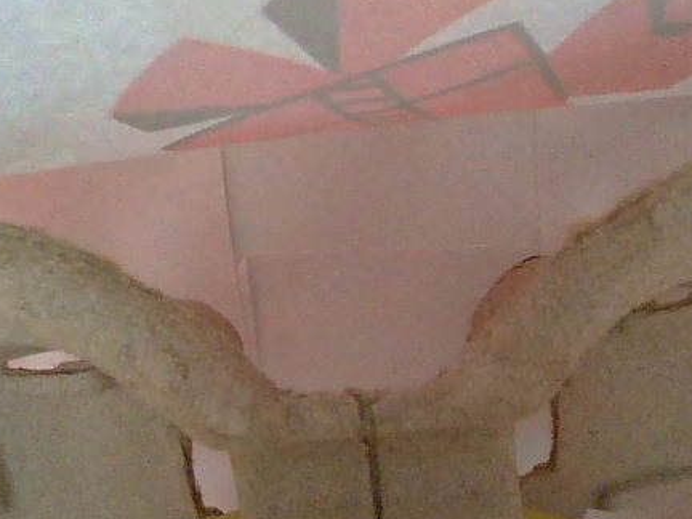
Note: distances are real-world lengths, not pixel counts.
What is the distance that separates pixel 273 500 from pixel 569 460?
0.051 metres

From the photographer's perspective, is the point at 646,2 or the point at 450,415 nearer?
the point at 450,415

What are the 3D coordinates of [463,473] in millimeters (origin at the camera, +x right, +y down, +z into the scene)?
(12, 23, 65)

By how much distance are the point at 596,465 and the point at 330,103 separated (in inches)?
3.15

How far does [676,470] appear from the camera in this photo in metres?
0.096

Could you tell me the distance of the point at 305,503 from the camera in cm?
6.5

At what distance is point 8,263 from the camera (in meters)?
0.065

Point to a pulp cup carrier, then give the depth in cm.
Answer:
(380,468), 6.5 cm

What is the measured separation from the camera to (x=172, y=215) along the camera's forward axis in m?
0.138

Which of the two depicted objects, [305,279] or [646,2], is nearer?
[646,2]

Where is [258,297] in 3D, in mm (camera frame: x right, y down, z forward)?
(-20, 9, 146)

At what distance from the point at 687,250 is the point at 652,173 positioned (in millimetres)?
66

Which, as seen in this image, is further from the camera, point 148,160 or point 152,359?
point 148,160

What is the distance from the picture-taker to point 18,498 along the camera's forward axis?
10.1 cm

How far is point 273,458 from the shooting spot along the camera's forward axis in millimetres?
66

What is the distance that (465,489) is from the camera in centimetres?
6.4

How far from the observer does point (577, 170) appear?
0.410 feet

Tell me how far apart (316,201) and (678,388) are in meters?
0.077
